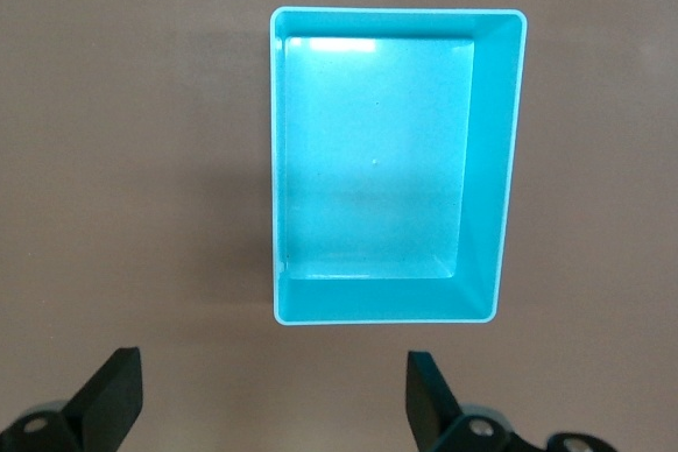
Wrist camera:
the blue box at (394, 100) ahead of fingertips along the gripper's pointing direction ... 15 in
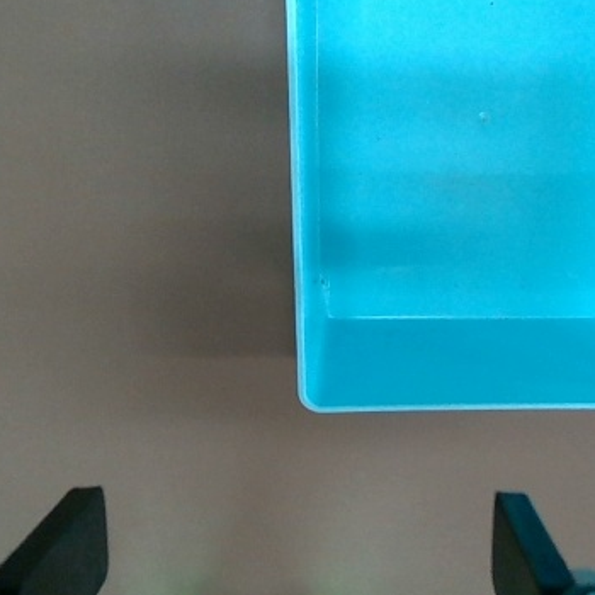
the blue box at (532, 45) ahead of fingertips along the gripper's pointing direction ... 11 in
